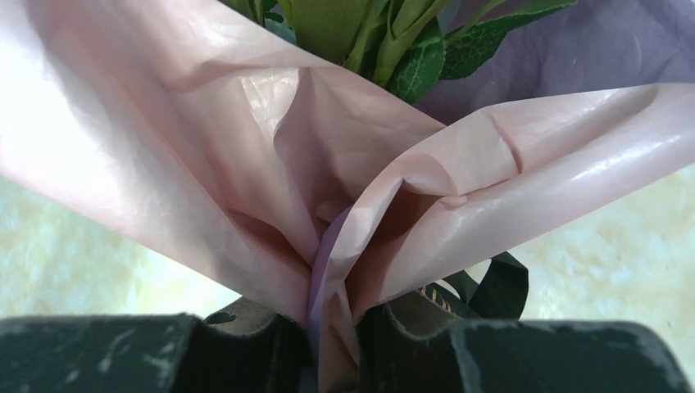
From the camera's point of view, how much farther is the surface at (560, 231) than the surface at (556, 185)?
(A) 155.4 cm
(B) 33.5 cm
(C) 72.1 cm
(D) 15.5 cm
(D)
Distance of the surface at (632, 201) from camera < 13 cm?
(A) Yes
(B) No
(B)
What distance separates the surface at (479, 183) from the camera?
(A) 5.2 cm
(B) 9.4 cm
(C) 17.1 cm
(B)
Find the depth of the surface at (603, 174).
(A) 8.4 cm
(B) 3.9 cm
(A)
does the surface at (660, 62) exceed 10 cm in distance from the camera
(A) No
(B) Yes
(B)
